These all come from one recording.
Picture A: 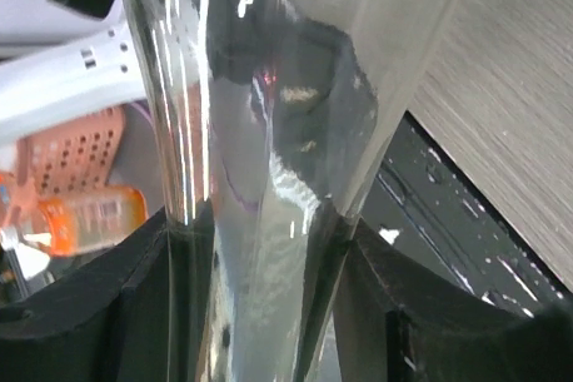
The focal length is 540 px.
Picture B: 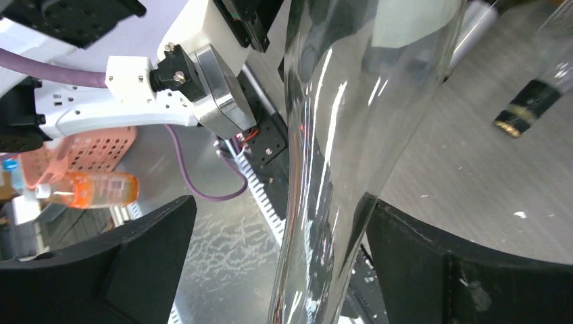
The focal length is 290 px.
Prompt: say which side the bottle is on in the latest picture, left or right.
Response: left

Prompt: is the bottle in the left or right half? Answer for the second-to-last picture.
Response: left

